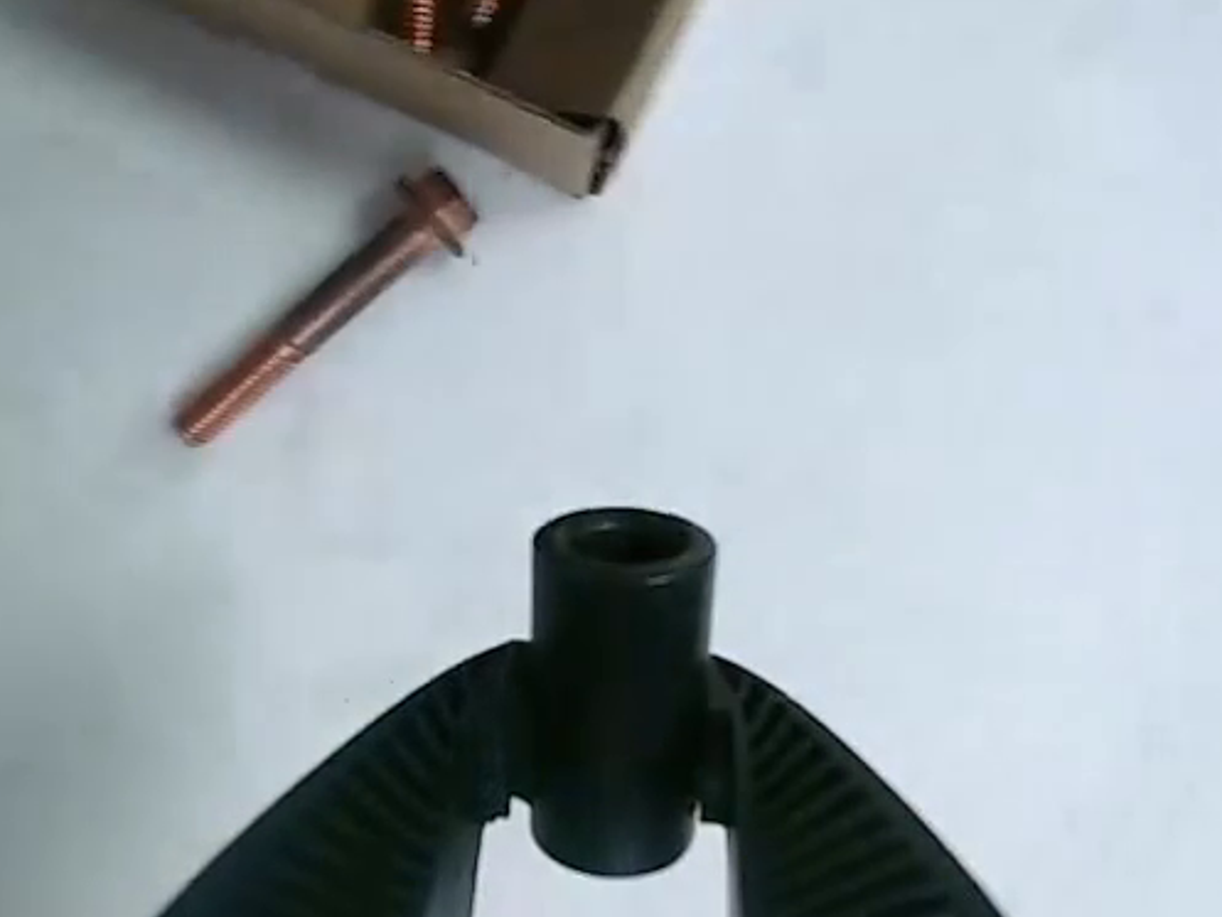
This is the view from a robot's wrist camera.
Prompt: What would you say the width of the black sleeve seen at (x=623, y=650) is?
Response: approx. 0.024m

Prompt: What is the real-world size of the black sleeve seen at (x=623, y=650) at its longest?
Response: approx. 0.043m

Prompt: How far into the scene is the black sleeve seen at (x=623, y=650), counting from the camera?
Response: approx. 0.118m

